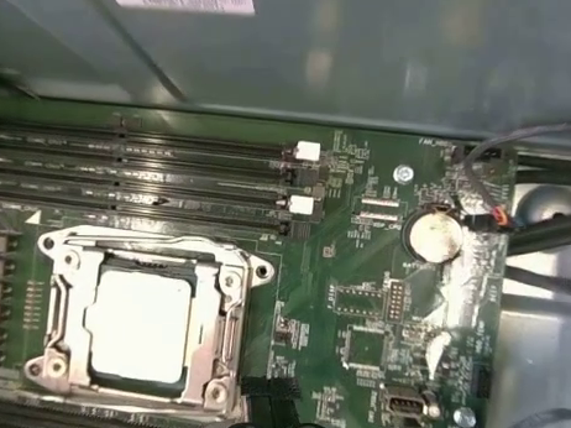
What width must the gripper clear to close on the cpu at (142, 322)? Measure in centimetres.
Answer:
4.4 centimetres.
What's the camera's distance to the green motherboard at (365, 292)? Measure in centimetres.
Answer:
20.2 centimetres.
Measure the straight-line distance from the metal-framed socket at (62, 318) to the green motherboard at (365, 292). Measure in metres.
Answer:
0.129 metres.
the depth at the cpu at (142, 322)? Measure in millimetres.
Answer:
203 millimetres.
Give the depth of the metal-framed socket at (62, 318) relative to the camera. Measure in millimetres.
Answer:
209 millimetres.
